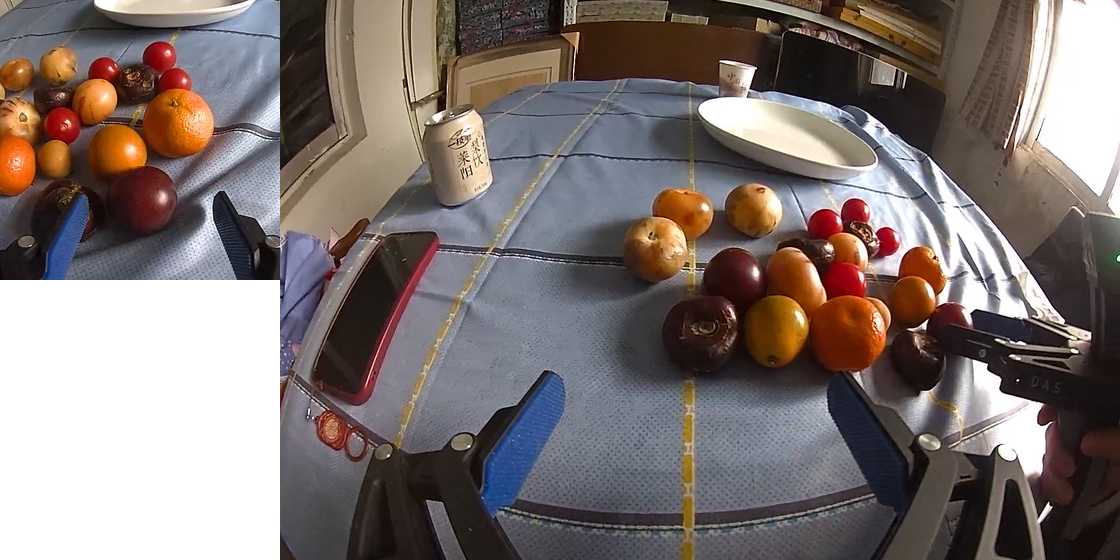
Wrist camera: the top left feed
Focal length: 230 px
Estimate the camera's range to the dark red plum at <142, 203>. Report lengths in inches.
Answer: 4.5 in
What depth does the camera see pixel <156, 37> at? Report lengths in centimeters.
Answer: 27.1 cm
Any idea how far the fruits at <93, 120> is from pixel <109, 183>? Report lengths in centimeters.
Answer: 6.2 cm
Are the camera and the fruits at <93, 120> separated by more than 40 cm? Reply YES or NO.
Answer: NO
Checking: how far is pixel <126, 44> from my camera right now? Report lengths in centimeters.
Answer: 27.2 cm
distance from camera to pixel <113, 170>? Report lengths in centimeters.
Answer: 14.0 cm
